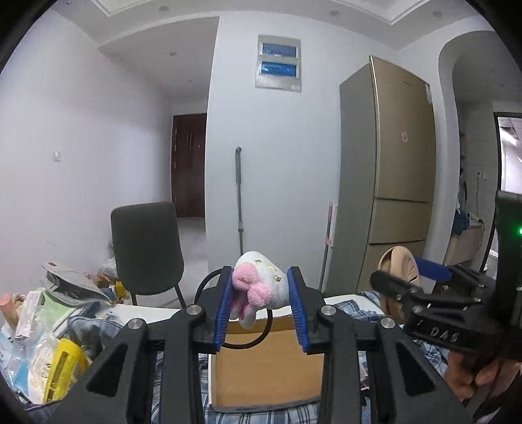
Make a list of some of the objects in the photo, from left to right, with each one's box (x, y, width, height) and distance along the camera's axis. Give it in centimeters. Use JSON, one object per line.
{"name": "dark grey chair", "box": [111, 202, 75, 106], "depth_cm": 92.4}
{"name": "brown wooden door", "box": [171, 114, 36, 103], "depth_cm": 361.3}
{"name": "cardboard box", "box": [209, 316, 114, 96], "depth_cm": 27.4}
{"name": "electrical panel box", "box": [255, 35, 46, 57], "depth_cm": 113.5}
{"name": "refrigerator", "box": [324, 56, 112, 240], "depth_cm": 87.9}

